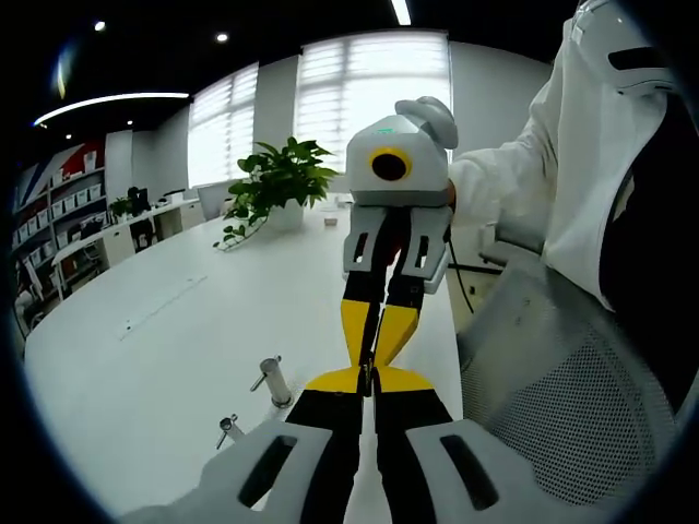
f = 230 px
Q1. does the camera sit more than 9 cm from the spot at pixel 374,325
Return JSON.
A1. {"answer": true}

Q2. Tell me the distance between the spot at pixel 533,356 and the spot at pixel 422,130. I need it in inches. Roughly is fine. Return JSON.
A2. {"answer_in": 10}

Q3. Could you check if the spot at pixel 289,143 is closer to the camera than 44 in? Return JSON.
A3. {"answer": true}

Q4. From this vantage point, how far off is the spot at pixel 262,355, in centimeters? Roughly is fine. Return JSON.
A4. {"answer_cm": 29}

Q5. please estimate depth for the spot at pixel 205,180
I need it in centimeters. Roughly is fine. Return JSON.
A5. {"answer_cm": 295}

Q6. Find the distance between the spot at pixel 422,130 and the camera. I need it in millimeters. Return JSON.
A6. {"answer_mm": 129}

